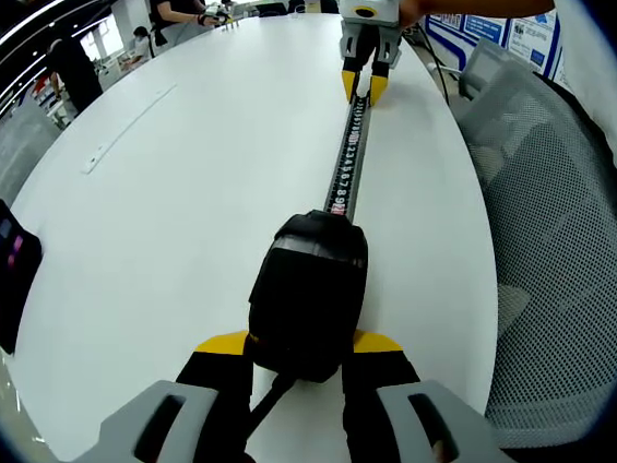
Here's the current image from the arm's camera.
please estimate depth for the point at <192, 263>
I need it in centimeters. The point at <192, 263> has a depth from the camera of 18.2 cm.
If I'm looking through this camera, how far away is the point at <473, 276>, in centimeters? The distance from the camera to the point at <473, 276> is 16.8 cm.
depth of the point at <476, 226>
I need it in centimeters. The point at <476, 226> lies at roughly 19.2 cm from the camera.
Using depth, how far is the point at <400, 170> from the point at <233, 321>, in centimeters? Measured point to point, the point at <400, 170> and the point at <233, 321> are 21.6 cm apart.
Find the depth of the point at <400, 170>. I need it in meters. The camera is separated from the point at <400, 170> by 0.229 m.
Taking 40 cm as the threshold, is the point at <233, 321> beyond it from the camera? Nope
